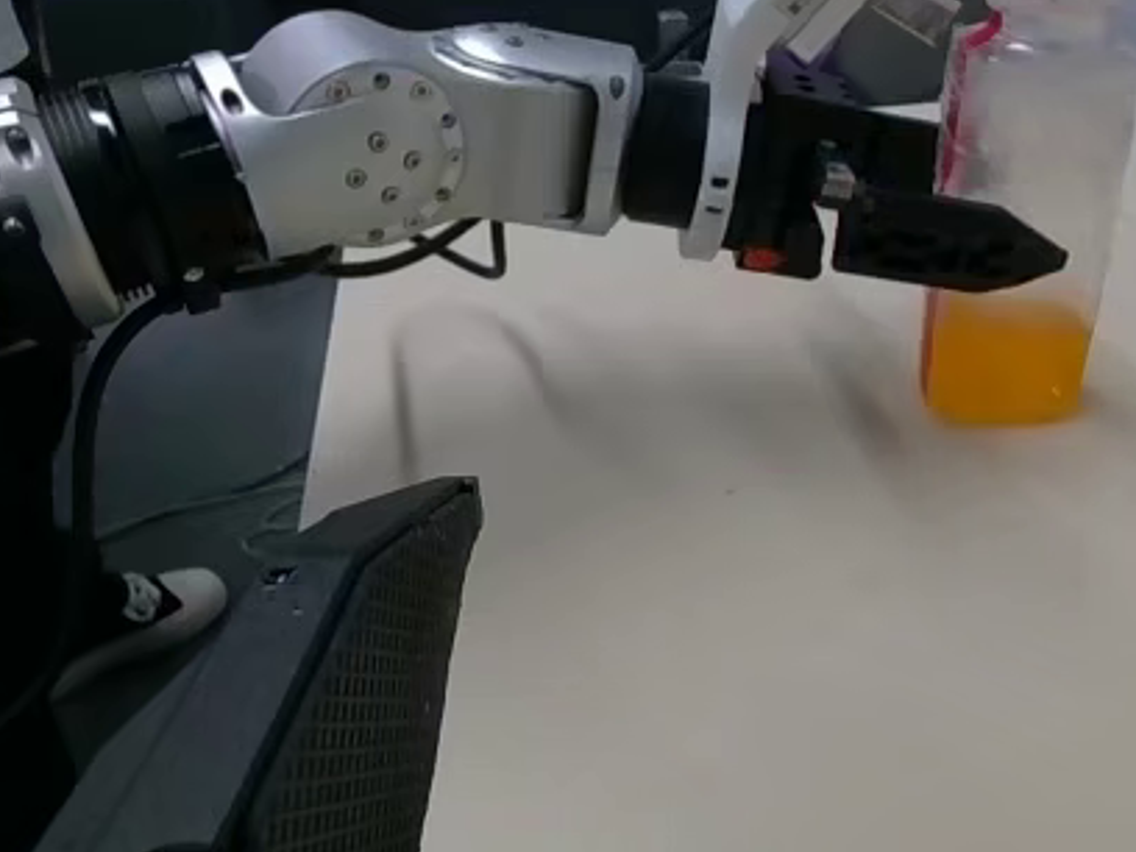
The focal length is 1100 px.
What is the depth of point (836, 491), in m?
0.35
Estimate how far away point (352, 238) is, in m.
0.33
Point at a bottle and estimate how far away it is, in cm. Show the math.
Pixel: (1045, 84)
Edges: (940, 170), (1116, 199)
Apparent size = sqrt((1116 - 940)^2 + (199 - 170)^2) = 178 px
True size ≈ 5.5 cm
Depth = focal length * true size / apparent size = 1100 * 5.5 / 178 = 34.0 cm
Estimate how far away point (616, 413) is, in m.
0.39
